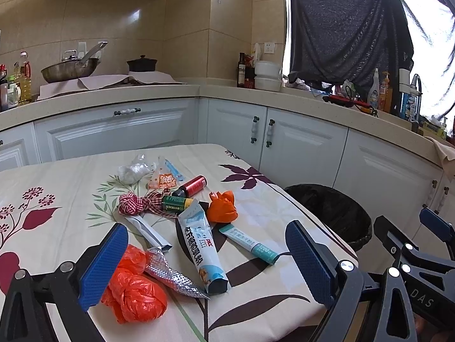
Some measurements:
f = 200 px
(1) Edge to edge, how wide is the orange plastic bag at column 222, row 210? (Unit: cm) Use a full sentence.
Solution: The physical width of the orange plastic bag at column 222, row 210 comes out to 3.6 cm.
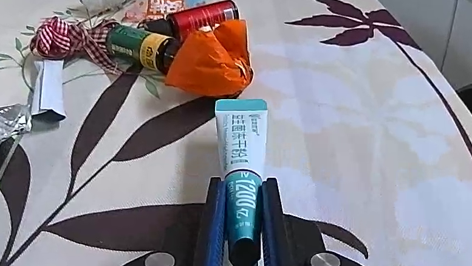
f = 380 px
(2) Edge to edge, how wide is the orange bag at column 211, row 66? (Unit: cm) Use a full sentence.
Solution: The physical width of the orange bag at column 211, row 66 comes out to 4.3 cm.
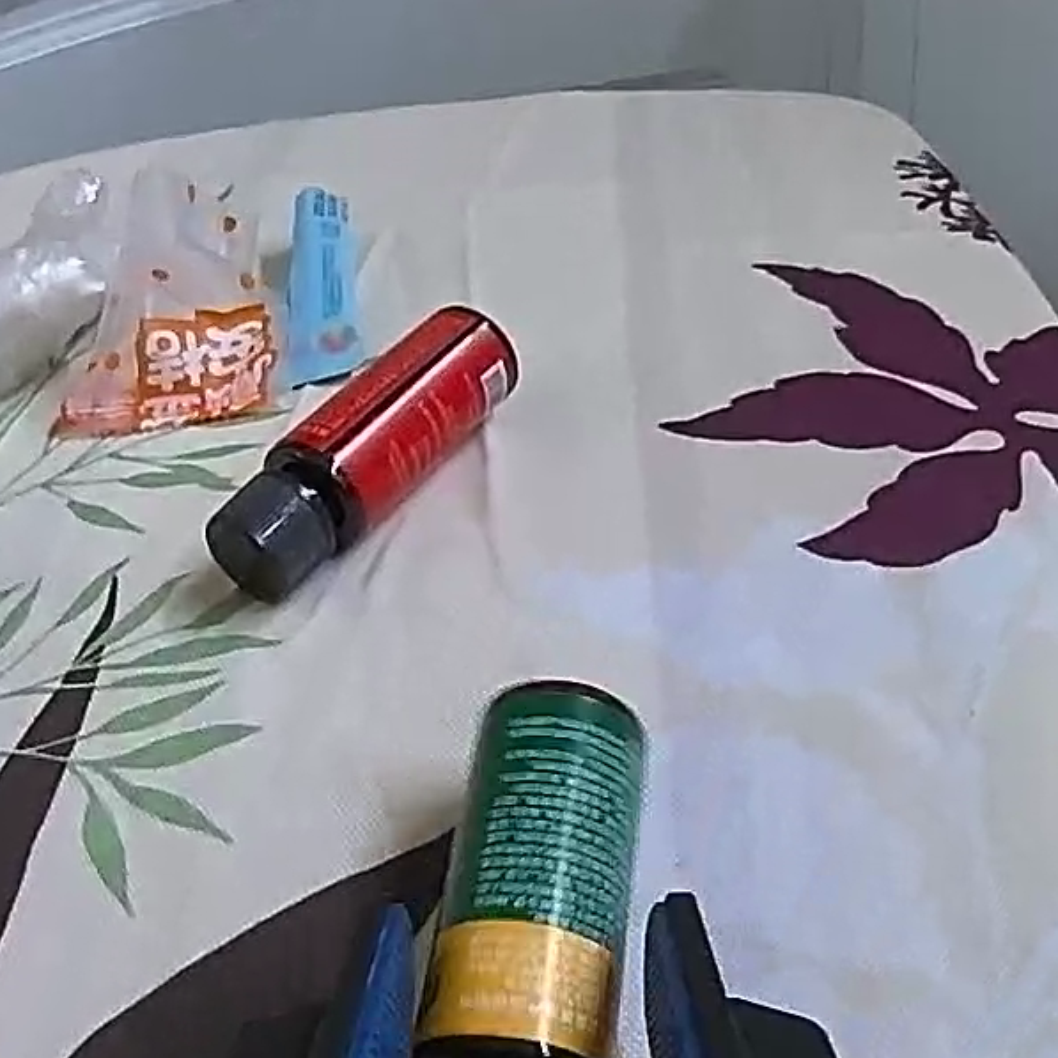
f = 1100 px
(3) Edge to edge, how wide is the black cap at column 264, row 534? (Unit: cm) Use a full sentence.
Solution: The physical width of the black cap at column 264, row 534 comes out to 2.1 cm.
